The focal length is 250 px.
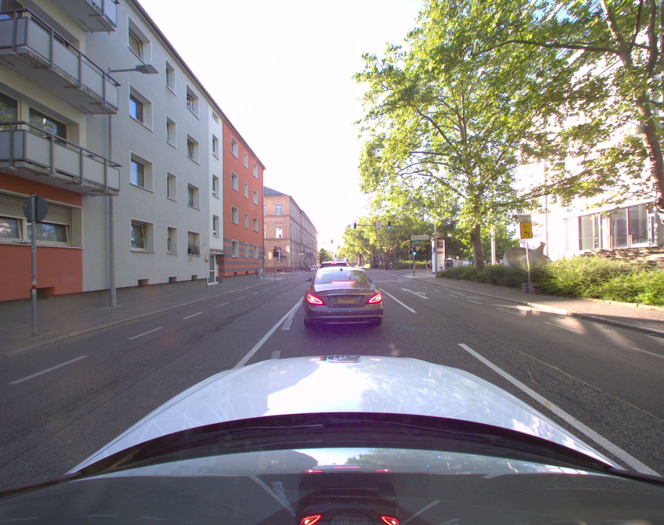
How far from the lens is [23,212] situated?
6.96 metres

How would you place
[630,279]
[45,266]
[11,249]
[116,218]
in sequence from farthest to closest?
[116,218]
[630,279]
[45,266]
[11,249]

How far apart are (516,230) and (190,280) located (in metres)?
57.1

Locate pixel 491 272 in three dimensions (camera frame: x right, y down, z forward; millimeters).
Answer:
(8929, 658, 14341)

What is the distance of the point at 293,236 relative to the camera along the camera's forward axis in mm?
50039

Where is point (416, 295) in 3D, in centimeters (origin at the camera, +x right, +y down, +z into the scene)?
(366, 157, 1134)

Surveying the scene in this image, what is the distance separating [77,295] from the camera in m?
8.22

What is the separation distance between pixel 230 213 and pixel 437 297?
1629cm

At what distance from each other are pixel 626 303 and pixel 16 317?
57.3ft

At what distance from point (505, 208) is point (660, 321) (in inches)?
614

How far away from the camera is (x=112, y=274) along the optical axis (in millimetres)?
9069

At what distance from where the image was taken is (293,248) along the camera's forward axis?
158ft

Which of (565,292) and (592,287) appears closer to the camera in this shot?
(592,287)

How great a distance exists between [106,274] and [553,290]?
17.3m

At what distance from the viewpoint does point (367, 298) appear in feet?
16.3

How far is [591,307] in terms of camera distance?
761 centimetres

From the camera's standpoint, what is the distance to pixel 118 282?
31.5ft

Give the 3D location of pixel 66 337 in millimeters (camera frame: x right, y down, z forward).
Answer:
(-6157, 1725, 5666)

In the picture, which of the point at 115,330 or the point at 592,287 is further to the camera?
the point at 592,287

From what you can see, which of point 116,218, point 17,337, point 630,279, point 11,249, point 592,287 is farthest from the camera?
point 116,218

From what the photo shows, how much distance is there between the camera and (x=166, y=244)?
12.2 meters

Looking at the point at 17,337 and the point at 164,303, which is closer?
the point at 17,337

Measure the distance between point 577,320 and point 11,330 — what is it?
46.6ft
